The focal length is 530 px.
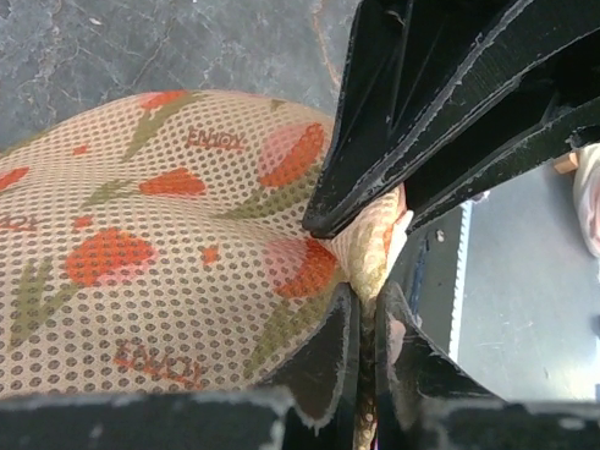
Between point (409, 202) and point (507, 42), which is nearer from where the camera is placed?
point (507, 42)

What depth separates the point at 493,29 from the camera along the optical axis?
117 mm

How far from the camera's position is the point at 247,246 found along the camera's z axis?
6.14 inches

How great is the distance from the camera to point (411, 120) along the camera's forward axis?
13.9cm

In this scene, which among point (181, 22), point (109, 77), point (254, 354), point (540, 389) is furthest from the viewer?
point (540, 389)

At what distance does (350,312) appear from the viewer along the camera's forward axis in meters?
0.117

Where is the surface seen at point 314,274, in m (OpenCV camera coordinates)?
(0.005, 0.014, 0.154)

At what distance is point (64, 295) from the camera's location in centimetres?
14.2

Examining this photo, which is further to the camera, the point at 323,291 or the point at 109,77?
the point at 109,77

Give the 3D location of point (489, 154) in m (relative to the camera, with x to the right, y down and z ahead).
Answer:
(0.054, -0.020, 0.144)

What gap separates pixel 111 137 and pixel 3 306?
73 millimetres

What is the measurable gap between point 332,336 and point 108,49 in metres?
0.259

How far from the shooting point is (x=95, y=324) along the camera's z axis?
13.8cm

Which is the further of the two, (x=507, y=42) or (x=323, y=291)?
(x=323, y=291)

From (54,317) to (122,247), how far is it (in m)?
0.024

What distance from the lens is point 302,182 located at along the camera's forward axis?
176mm

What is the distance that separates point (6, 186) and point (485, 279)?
0.450 metres

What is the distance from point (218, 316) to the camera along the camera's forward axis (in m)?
0.142

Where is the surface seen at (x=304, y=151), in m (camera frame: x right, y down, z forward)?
(0.002, -0.025, 0.183)

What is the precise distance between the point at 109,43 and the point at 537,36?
25.4 centimetres

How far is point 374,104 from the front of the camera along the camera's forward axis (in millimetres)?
155

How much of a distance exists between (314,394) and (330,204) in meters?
0.082

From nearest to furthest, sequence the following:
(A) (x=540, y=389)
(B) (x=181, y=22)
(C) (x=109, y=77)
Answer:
(C) (x=109, y=77)
(B) (x=181, y=22)
(A) (x=540, y=389)
